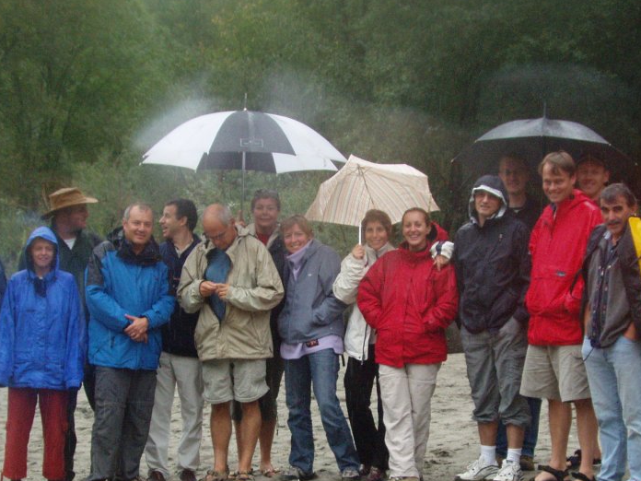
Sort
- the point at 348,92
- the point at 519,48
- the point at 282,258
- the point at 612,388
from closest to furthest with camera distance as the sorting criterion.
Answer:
the point at 612,388 < the point at 282,258 < the point at 519,48 < the point at 348,92

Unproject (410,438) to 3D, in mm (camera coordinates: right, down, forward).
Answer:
(582, 1280, 7078)

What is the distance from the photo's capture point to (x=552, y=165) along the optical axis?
6583mm

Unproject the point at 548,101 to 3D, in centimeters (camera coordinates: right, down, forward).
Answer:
(442, -269, 2128)

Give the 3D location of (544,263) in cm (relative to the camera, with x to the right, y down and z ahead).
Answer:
(135, 14, 659)

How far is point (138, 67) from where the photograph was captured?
3238 cm

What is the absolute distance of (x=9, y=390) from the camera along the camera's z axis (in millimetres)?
7041

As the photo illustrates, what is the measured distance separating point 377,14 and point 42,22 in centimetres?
854

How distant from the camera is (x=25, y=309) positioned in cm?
705

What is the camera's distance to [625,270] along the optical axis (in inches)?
237

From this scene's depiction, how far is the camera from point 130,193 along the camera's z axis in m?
23.6

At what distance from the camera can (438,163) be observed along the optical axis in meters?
22.9

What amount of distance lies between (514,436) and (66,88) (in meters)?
24.6

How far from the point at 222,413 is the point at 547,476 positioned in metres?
2.17

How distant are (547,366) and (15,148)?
75.0ft

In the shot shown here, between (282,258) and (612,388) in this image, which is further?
(282,258)

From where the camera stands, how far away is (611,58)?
71.5ft

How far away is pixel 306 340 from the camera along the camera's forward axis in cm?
726

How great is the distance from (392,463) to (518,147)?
7.54 ft

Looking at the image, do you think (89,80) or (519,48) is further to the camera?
(89,80)

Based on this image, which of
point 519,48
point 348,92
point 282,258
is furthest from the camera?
point 348,92

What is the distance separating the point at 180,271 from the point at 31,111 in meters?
21.7

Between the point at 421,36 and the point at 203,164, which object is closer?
the point at 203,164
